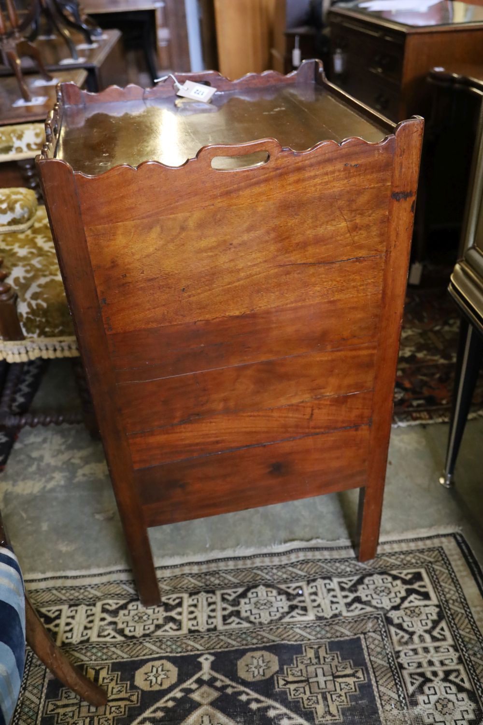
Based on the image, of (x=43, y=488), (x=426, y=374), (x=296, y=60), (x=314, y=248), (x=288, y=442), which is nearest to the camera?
(x=314, y=248)

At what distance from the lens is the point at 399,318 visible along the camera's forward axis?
4.17 ft

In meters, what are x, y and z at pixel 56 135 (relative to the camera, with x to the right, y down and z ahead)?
(-0.39, -0.48, 1.33)

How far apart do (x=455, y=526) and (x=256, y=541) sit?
550 millimetres

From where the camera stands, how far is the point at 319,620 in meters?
1.50

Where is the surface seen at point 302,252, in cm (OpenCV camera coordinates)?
(11, -20, 115)

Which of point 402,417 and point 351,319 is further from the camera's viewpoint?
point 402,417

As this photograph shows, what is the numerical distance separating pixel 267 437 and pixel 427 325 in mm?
1448

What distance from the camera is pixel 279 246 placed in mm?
1133

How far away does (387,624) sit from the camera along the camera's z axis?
1.48 meters

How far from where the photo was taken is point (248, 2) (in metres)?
4.89

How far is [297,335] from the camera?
1251mm

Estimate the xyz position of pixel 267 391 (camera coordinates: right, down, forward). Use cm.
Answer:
(5, 6, 131)

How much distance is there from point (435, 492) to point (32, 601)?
3.79 feet

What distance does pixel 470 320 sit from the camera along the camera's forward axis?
149 cm

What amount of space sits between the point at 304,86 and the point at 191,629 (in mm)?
1438

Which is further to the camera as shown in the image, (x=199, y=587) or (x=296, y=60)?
(x=296, y=60)

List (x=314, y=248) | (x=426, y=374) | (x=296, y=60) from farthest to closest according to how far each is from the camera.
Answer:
(x=296, y=60) > (x=426, y=374) > (x=314, y=248)

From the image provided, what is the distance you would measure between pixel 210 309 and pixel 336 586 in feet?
2.74

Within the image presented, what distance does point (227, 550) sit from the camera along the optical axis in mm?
1689

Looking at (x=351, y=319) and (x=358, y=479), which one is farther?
(x=358, y=479)

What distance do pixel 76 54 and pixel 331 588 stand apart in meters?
2.92

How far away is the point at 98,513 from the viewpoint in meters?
1.85
